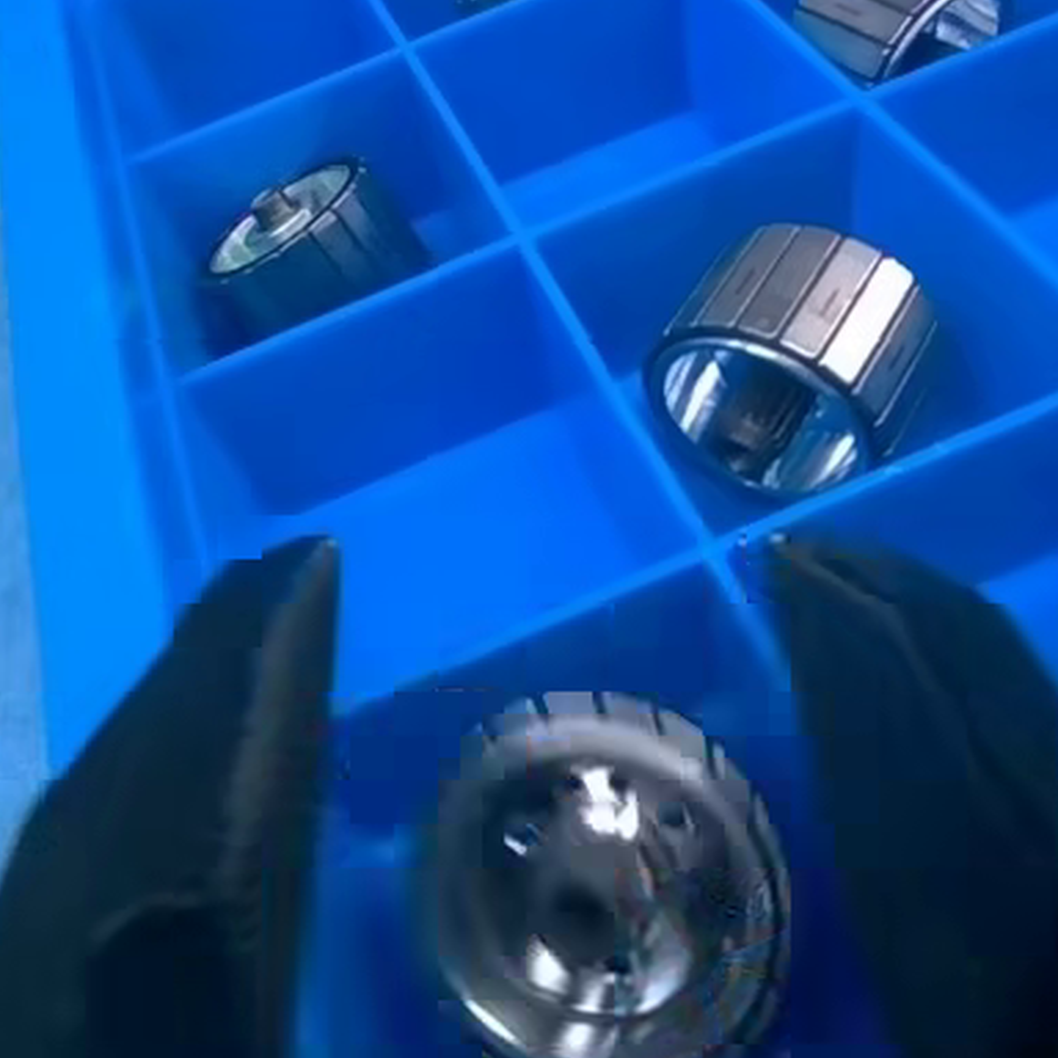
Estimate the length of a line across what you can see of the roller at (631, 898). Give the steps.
Real size: about 3.7 cm
Edge pixels: (417, 898), (789, 898)
Apparent size = 789 - 417 = 372 px
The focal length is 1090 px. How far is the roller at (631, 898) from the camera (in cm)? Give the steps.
Depth = focal length * real size / apparent size = 1090 * 3.7 / 372 = 10.8 cm
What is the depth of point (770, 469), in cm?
14.3
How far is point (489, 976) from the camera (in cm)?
10.6
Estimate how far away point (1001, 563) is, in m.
0.135
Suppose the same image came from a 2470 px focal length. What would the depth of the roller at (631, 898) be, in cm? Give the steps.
Depth = focal length * real size / apparent size = 2470 * 3.7 / 372 = 24.6 cm
